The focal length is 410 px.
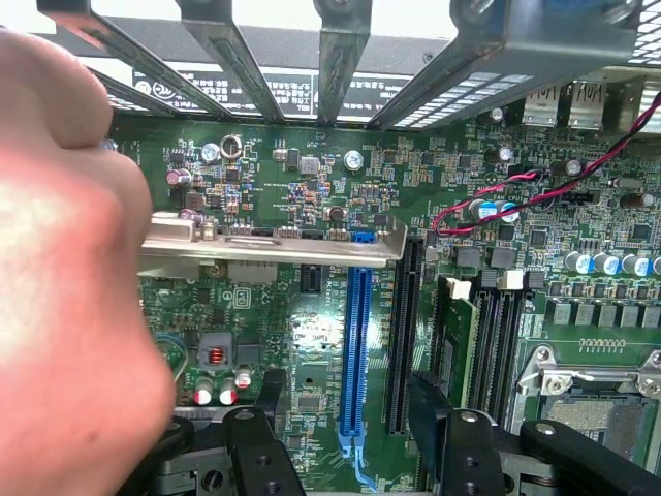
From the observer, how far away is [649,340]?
188 millimetres

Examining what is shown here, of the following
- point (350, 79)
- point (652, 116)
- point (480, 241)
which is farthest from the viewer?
point (480, 241)

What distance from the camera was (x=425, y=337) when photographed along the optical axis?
7.19 inches

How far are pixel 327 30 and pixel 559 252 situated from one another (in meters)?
0.159

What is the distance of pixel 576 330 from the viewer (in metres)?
0.185

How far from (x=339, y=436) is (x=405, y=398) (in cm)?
3.5

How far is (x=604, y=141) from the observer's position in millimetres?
170

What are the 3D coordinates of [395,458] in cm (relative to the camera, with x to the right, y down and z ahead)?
(3.1, 9.9, 19.4)

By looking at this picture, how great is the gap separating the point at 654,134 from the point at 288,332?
160 mm

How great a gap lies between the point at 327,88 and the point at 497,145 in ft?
0.320

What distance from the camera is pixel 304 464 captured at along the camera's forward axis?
0.193 metres

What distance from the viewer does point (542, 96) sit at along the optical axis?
0.151 meters

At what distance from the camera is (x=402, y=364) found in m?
0.181

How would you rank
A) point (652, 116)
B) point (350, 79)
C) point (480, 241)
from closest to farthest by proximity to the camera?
point (350, 79)
point (652, 116)
point (480, 241)

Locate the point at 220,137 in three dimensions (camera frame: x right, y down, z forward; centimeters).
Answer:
(-4.4, -4.7, 16.5)

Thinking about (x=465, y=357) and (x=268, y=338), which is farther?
(x=268, y=338)

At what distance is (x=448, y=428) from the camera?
0.099m

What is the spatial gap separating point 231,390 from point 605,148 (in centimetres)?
19.3

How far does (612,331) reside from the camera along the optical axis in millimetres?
186

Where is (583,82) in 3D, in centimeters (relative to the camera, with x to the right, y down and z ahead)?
(9.4, -6.4, 15.0)

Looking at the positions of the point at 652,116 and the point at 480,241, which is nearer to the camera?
the point at 652,116

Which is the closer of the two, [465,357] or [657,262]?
[465,357]

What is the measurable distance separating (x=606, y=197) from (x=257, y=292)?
157mm
